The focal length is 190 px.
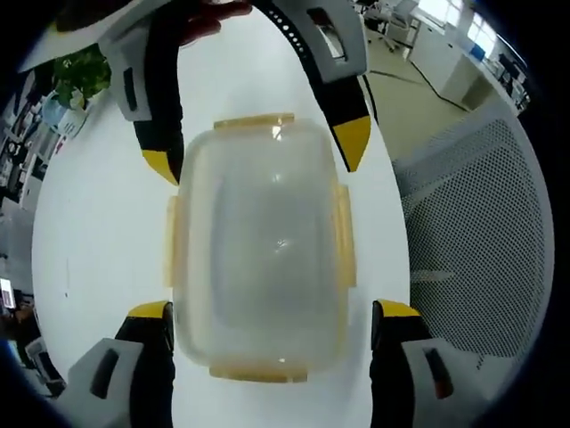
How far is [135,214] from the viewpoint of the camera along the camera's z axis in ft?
0.637

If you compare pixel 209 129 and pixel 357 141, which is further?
pixel 209 129

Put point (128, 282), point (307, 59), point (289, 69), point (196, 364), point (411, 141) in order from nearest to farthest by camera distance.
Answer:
point (307, 59) < point (196, 364) < point (128, 282) < point (289, 69) < point (411, 141)

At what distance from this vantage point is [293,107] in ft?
0.712

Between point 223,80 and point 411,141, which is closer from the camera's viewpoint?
point 223,80

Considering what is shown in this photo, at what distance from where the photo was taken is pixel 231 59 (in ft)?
0.875

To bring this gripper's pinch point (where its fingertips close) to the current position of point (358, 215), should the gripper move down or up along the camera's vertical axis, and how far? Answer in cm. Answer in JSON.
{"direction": "up", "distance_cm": 5.1}

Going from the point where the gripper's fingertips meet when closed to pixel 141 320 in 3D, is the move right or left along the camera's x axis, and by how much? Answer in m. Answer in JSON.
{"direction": "left", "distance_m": 0.061}

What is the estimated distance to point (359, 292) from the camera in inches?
6.20

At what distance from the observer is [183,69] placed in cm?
27.8

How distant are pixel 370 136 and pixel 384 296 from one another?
0.183 meters

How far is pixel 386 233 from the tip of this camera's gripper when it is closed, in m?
0.125

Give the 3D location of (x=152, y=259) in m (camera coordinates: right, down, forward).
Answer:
(-0.147, 0.051, 0.177)

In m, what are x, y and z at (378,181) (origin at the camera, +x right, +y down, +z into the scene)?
(0.107, -0.038, 0.184)

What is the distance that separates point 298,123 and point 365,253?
163 millimetres

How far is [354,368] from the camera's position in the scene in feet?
0.441

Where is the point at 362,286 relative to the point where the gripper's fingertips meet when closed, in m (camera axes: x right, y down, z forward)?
(0.081, 0.017, 0.034)

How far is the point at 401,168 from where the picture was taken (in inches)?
7.26

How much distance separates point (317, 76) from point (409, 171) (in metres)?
0.176

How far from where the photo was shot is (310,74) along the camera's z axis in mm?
65

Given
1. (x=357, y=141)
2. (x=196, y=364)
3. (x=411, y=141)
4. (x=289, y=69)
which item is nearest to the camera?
(x=357, y=141)

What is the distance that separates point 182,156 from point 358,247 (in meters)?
0.168

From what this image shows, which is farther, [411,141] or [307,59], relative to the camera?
[411,141]

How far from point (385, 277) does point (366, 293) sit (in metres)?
0.025

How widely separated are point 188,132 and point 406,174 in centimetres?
28.5

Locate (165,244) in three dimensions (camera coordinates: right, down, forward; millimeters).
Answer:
(-128, 32, 181)

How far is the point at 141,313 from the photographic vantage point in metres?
0.064
